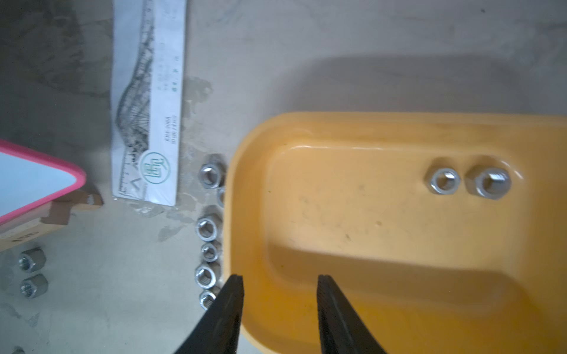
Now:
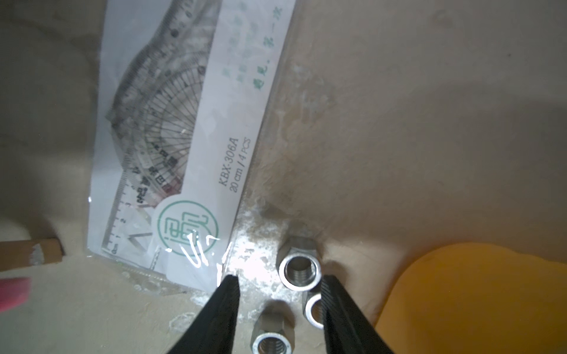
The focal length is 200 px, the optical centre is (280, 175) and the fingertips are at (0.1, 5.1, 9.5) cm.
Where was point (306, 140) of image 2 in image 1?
[203, 111]
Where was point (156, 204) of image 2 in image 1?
[139, 158]
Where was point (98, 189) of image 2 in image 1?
[115, 160]
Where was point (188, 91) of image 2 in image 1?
[146, 101]
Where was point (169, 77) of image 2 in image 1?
[138, 97]
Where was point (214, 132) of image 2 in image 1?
[158, 116]
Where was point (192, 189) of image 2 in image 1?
[153, 145]
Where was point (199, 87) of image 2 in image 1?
[149, 98]
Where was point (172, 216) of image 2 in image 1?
[146, 162]
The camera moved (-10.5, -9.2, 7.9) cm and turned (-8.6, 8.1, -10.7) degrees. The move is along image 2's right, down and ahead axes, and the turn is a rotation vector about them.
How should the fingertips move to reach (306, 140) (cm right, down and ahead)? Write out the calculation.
Same point in image 1: (203, 111)
Lens distortion: small
Without the rotation = (203, 111) rotated by (8.6, -8.1, 10.7) degrees = (180, 52)
Shift in x = 180 - 306 = -126 px
Pixels from centre = 180 - 280 = -100 px
Depth = (focal length * move right - pixels from centre * move ahead) / shift = (200 * (-10.5) - (-100) * 7.9) / (-126) = (-2100 - (-790)) / (-126) = -1310 / (-126) = 10.4 cm
Right of the camera = (x - centre x) * depth / focal length = (306 - 280) * 10.4 / 200 = 1.4 cm
Down from the camera = (y - centre y) * depth / focal length = (140 - 175) * 10.4 / 200 = -1.8 cm
From the fingertips = (right, down, depth) - fingertips = (1.4, -1.8, 10.4) - (0.1, 5.1, 9.5) = (1.3, -6.9, 0.9) cm
Would closing now pinch that exact spot? no
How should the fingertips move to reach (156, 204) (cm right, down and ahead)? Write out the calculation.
Same point in image 1: (139, 158)
Lens distortion: small
Without the rotation = (139, 158) rotated by (8.6, -8.1, 10.7) degrees = (95, 90)
Shift in y = 90 - 204 = -114 px
Pixels from centre = 90 - 175 = -85 px
Depth = (focal length * move down - pixels from centre * move ahead) / shift = (200 * (-9.2) - (-85) * 7.9) / (-114) = (-1840 - (-671.5)) / (-114) = -1168.5 / (-114) = 10.2 cm
Right of the camera = (x - centre x) * depth / focal length = (156 - 280) * 10.2 / 200 = -6.3 cm
Down from the camera = (y - centre y) * depth / focal length = (204 - 175) * 10.2 / 200 = 1.5 cm
From the fingertips = (right, down, depth) - fingertips = (-6.3, 1.5, 10.2) - (0.1, 5.1, 9.5) = (-6.4, -3.6, 0.7) cm
Would closing now pinch that exact spot? no
